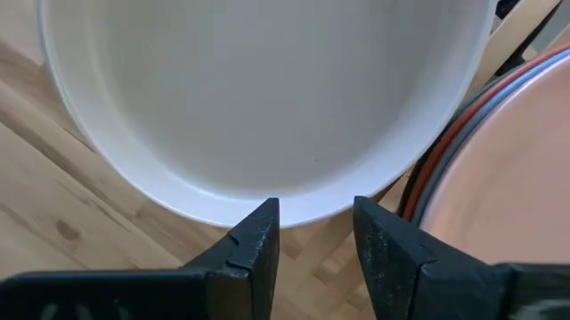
Prompt: If I'm looking through this camera, how far away is the spot at pixel (350,40)?
Response: 13.8 cm

Prompt: I'd like to know the distance between the spot at pixel (537,25) and the spot at pixel (350,40).
Response: 10.6 cm

Prompt: ok so the spot at pixel (537,25) and the spot at pixel (484,21), which one is further away from the camera in this shot
Response: the spot at pixel (537,25)

Prompt: Which is closer to the camera if you compare the spot at pixel (20,265) and the spot at pixel (116,51)?
Response: the spot at pixel (116,51)

Prompt: How far off is the spot at pixel (195,288) from whoever took this picture?
Response: 3.5 cm

